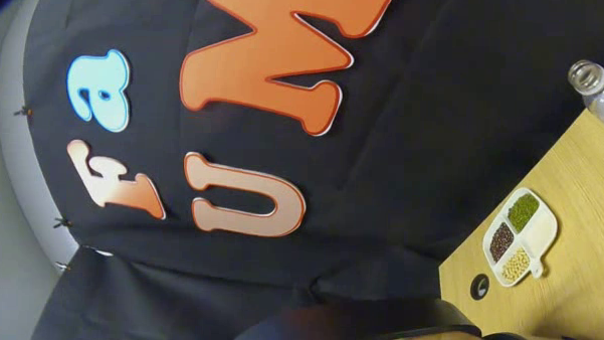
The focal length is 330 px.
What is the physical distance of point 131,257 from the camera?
3.584 feet

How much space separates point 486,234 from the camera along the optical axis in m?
0.581

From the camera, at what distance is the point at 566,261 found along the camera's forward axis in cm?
33.5

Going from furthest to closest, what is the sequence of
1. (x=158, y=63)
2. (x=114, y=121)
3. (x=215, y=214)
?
(x=215, y=214) > (x=114, y=121) > (x=158, y=63)

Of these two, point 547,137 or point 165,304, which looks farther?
point 165,304

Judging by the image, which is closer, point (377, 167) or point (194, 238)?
point (377, 167)

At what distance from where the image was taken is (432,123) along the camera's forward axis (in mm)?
551

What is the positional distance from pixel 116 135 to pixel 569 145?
0.965 m

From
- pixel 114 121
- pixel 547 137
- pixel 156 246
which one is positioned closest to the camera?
pixel 547 137

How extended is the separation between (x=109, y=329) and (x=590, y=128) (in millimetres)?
1553

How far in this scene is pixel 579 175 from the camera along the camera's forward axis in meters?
0.374

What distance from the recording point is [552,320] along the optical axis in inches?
12.11

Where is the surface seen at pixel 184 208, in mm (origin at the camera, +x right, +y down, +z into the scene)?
(-337, 106, 874)

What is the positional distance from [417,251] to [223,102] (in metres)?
0.675

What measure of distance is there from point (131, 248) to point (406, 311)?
1156 mm

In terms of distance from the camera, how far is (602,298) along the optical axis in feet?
0.775

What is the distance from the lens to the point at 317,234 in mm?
853

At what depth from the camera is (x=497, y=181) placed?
0.594 m

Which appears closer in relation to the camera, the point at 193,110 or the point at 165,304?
the point at 193,110

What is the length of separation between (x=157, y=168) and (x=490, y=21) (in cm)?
78.8

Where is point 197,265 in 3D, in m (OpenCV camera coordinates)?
(-0.385, 0.356, 1.065)

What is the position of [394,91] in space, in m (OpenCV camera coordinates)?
(0.149, -0.160, 0.528)

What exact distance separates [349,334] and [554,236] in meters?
0.414
